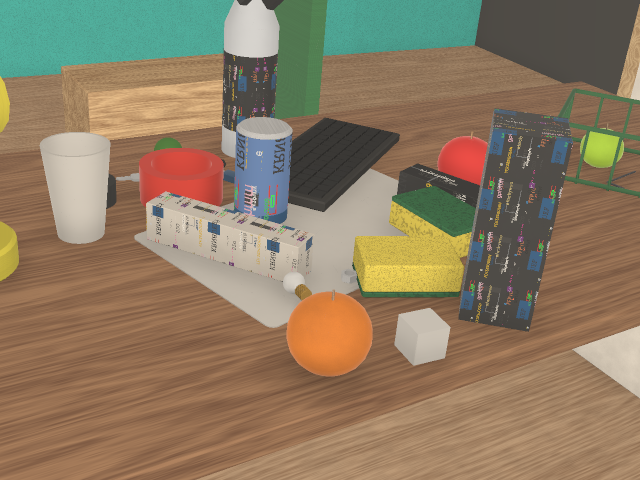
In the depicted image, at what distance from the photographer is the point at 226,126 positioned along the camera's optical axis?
1180mm

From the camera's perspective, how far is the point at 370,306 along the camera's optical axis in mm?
862

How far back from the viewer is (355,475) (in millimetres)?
1824

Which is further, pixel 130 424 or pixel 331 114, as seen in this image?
pixel 331 114

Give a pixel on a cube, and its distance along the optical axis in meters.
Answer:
[422, 336], 0.762 meters

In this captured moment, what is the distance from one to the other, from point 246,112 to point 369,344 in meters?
0.524

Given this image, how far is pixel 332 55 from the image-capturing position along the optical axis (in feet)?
16.086

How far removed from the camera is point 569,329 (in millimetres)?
852

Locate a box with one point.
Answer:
[514,217]

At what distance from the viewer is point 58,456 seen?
0.635 metres

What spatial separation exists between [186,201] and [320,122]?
424mm

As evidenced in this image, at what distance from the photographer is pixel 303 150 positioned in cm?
118.9

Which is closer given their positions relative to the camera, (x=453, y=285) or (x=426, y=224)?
(x=453, y=285)

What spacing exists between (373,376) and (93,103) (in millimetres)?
2146

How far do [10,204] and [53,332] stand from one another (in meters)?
0.292

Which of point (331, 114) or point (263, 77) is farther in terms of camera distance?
point (331, 114)

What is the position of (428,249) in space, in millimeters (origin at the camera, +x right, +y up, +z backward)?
(119, -10, -899)

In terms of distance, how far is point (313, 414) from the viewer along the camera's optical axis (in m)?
0.702

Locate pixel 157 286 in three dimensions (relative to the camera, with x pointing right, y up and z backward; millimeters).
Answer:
(-171, -49, -865)
